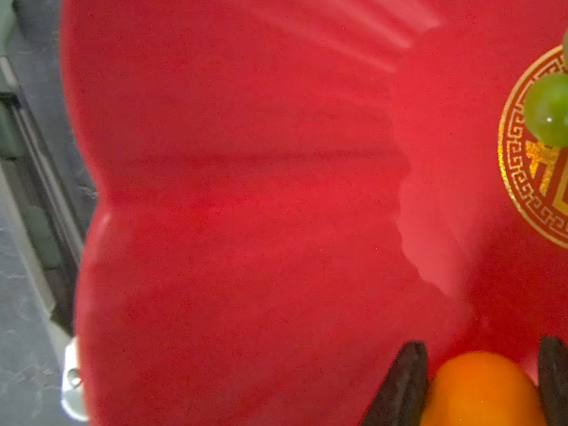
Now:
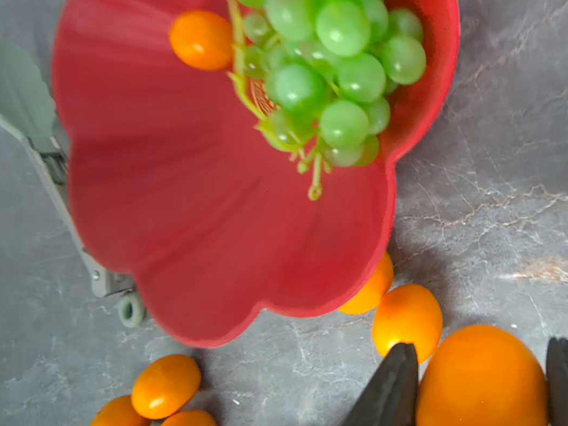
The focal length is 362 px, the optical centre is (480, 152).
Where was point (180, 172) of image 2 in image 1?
[324, 271]
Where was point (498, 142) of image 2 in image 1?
out of view
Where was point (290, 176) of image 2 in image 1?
hidden
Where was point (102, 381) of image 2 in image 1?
out of view
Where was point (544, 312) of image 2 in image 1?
out of view
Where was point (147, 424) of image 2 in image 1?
out of view
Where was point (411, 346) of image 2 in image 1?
on the gripper
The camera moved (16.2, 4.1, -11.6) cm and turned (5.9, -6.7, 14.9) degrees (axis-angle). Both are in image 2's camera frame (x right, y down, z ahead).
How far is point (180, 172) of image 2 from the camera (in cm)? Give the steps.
Same point in image 1: (324, 271)
Lens distortion: small, but non-square pixels can throw off triangulation
Depth by eye: about 22.2 cm
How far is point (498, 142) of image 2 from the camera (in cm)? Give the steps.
Same point in image 1: out of view, so can't triangulate
Depth by eye: about 17.6 cm
